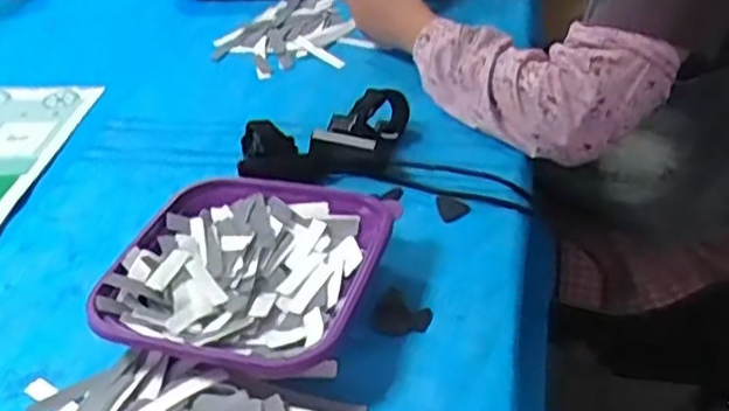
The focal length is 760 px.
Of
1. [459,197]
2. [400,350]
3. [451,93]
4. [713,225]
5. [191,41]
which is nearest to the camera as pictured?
[400,350]

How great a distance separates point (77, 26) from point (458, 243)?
2.264 ft

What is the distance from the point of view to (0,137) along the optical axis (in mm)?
790

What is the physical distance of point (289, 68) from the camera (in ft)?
2.88

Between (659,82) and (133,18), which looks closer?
(659,82)

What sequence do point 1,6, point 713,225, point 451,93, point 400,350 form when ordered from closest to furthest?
point 400,350
point 451,93
point 713,225
point 1,6

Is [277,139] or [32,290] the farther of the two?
[277,139]

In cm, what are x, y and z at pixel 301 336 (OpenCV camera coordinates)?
(-4.3, 9.0, 52.2)

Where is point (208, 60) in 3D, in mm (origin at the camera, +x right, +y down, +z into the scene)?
(-191, -178, 931)

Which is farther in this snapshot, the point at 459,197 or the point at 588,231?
the point at 588,231

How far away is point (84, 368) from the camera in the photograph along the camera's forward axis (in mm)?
530

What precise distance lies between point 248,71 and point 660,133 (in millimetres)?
466

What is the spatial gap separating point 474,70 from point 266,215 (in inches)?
10.63

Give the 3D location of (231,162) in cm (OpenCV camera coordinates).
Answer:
(-12.4, -4.0, 71.4)

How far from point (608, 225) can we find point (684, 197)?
8.9 centimetres

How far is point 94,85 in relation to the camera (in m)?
0.88

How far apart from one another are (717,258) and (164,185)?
607 mm

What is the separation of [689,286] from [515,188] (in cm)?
31.7

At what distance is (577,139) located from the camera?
691 millimetres

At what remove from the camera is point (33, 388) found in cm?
51.4

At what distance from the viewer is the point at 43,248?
0.64m

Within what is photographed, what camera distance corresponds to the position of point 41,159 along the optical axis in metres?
0.74

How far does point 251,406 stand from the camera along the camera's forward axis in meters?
0.47
